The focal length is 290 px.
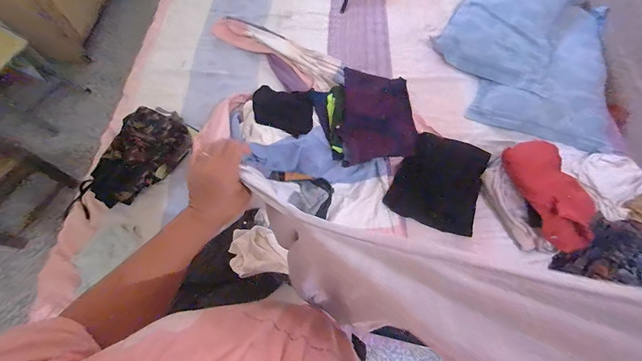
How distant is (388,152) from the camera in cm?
97.0

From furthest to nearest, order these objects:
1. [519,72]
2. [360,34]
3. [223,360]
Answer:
1. [360,34]
2. [519,72]
3. [223,360]

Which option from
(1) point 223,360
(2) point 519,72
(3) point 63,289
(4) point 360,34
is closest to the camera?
(1) point 223,360

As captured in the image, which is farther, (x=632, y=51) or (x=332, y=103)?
(x=632, y=51)

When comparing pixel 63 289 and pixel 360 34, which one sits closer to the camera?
pixel 63 289

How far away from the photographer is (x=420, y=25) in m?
1.205

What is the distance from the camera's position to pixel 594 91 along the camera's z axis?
919 millimetres

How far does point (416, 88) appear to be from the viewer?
1.115m

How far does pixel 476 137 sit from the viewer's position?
1007mm

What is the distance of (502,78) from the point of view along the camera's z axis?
40.53 inches

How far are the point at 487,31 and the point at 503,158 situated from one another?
521 millimetres

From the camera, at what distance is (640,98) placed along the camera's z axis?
1054mm

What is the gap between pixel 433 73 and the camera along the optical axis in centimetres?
112.8

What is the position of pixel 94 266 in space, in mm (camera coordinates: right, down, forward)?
(-672, 256, 860)

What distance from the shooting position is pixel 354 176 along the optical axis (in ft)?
3.095

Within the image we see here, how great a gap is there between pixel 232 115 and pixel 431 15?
0.947 meters

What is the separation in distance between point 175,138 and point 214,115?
14.2cm

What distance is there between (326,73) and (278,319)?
951 mm

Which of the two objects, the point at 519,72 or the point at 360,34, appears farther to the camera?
the point at 360,34

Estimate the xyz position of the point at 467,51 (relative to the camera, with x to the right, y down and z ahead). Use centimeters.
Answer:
(54.2, -48.0, 107.4)

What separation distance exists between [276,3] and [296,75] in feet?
1.195

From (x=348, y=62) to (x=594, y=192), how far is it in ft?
3.129

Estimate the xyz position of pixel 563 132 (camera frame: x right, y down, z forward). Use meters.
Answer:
(0.812, -0.163, 0.970)
